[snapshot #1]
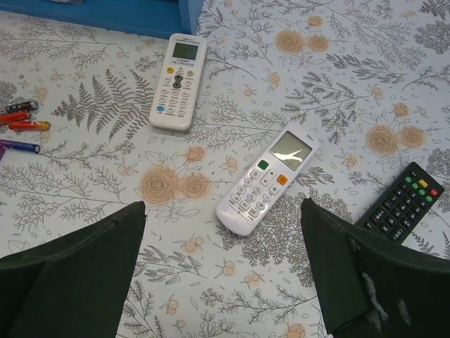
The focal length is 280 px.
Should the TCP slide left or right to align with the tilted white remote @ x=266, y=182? Right
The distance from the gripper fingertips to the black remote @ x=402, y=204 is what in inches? 10.0 inches
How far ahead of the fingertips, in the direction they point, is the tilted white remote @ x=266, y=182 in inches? 4.1 inches
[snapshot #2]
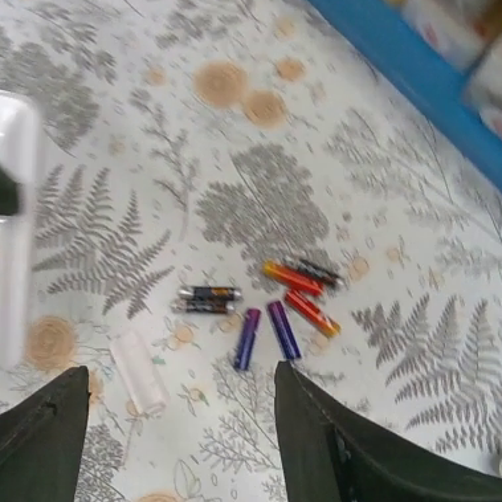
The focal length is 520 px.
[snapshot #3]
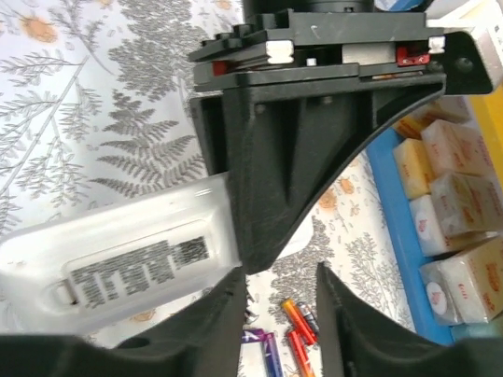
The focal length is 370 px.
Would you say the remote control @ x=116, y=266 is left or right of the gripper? Left
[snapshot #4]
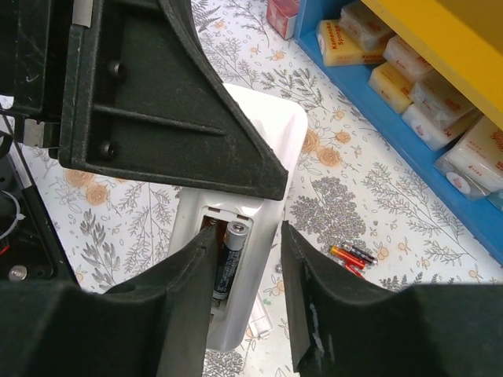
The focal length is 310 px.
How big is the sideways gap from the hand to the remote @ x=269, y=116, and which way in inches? Right 0.4 inches
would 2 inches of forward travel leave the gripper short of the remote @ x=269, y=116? No
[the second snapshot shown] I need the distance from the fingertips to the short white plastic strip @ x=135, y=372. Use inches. 8.6 inches
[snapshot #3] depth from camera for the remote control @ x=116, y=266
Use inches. 5.5 inches
